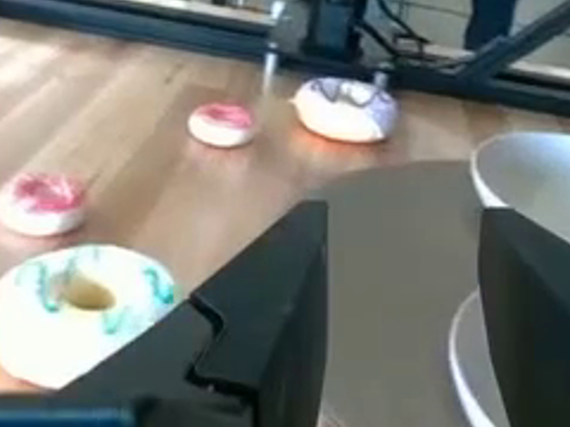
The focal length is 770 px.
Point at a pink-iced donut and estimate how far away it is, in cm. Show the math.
Pixel: (222, 126)
Opposite edges: (188, 125), (255, 125)
Size in the image = 255 − 188 = 67 px
Actual size ≈ 5.1 cm
Distance from the camera = focal length × actual size / size in the image = 770 × 5.1 / 67 = 58.6 cm
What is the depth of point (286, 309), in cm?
7.3
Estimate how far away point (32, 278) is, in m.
0.35
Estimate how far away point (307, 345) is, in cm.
8.0
